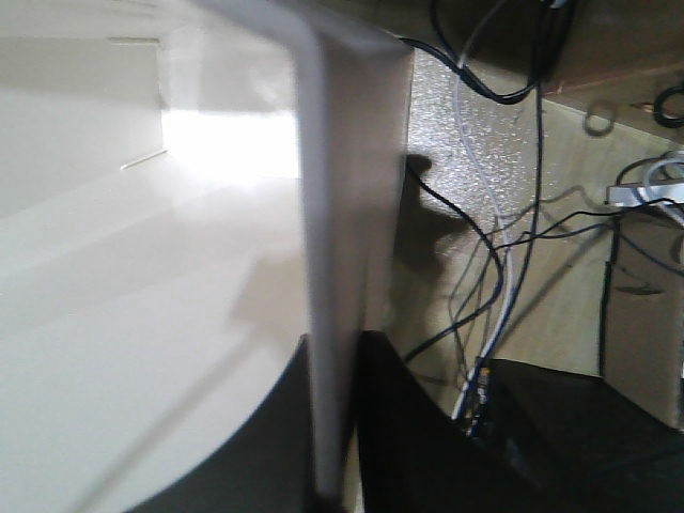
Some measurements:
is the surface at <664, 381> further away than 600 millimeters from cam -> Yes
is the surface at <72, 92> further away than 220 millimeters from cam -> Yes
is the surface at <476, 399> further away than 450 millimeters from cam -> Yes
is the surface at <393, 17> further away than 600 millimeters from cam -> Yes
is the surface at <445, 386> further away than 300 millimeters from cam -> Yes
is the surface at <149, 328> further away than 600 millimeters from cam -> No
